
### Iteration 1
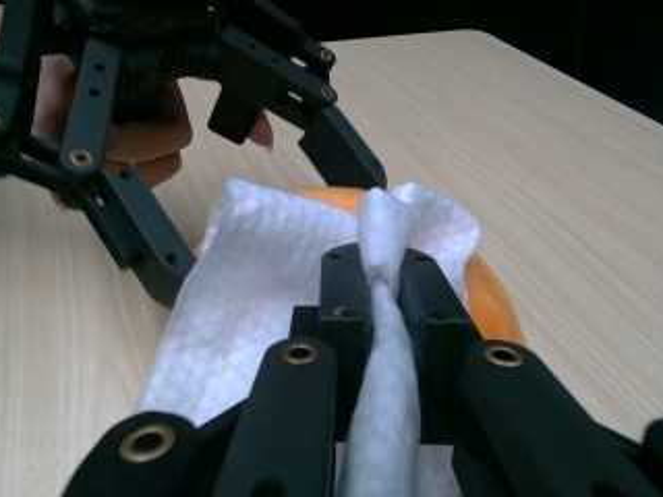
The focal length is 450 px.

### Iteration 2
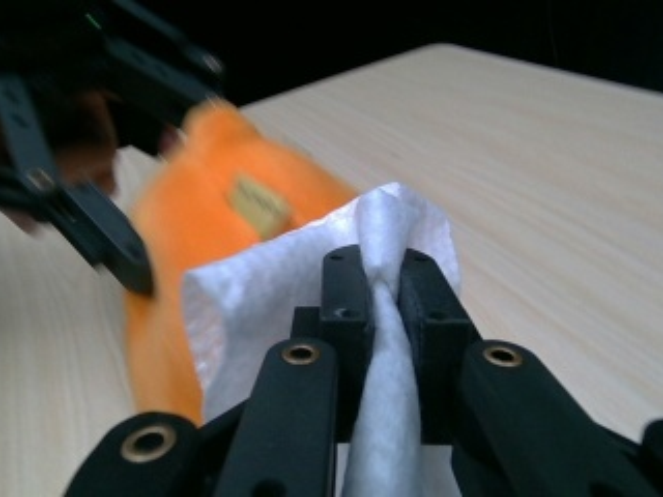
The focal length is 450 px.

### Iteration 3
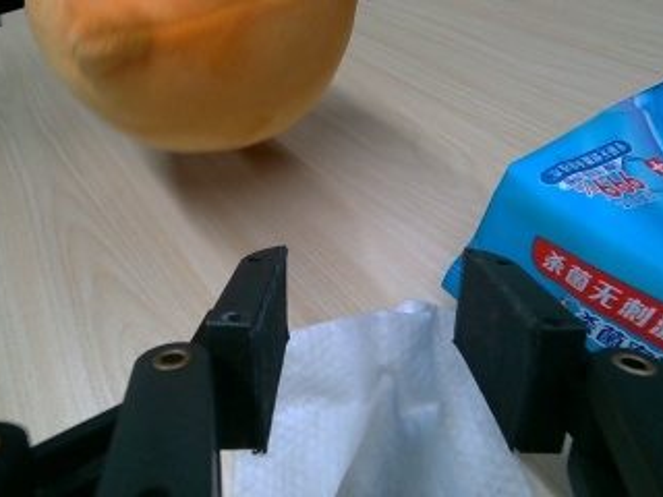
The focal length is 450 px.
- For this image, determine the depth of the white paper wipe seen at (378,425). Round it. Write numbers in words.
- eleven centimetres
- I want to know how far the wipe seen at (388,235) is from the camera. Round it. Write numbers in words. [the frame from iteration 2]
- eleven centimetres
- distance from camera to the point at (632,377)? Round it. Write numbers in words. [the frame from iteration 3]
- six centimetres
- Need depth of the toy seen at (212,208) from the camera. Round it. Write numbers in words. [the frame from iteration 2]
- fourteen centimetres
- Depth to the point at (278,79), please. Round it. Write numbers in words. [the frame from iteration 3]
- eighteen centimetres
